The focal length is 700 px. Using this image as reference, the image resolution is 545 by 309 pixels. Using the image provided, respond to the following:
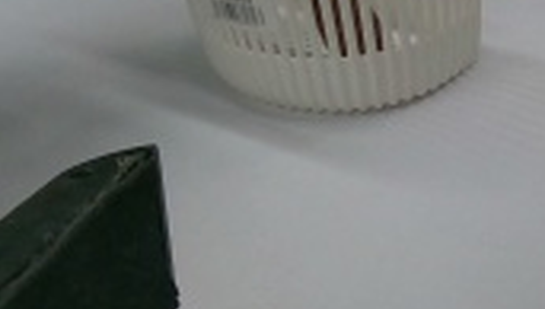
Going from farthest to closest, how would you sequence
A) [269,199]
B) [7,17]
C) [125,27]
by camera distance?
[7,17] → [125,27] → [269,199]

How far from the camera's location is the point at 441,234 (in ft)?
0.796

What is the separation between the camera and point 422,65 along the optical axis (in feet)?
1.001

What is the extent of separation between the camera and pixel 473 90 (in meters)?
0.316

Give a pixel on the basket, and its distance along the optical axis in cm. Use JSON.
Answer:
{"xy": [364, 1], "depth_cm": 28.4}

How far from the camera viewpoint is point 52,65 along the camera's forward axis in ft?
1.407

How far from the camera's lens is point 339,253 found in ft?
0.811

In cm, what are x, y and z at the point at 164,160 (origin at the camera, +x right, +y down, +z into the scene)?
(-4.5, 0.3, 31.9)

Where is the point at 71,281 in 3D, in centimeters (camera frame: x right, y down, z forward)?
(-2.0, 1.3, 7.6)

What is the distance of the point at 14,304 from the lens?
2.69 inches

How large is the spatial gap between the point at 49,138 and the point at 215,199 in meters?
0.110

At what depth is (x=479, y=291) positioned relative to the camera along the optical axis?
0.711ft

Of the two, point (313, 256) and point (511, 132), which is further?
point (511, 132)

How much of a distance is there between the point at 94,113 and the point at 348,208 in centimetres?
16.1

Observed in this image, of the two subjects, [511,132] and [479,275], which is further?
[511,132]

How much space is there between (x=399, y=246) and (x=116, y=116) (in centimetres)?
17.8

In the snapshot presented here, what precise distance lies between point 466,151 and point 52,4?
0.344 meters

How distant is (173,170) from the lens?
1.029 ft
